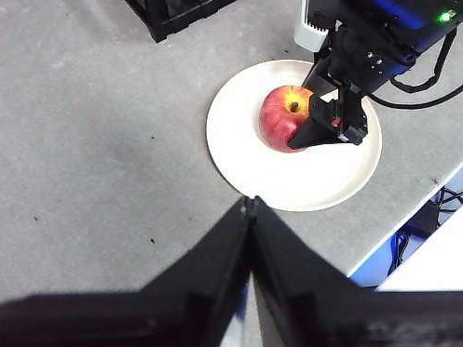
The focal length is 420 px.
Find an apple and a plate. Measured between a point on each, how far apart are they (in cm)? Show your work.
Apple: pixel (285, 107), depth ≈ 46.0 cm
Plate: pixel (314, 179), depth ≈ 47.2 cm
Difference in the image plane ≈ 8.6 cm
Depth difference = 47.2 - 46.0 = 1.2 cm
Total distance = √(difference in the image plane² + depth difference²) = √(8.6² + 1.2²) = 8.7 cm
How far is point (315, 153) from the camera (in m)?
0.488
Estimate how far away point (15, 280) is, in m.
0.413
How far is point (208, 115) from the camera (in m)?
0.503
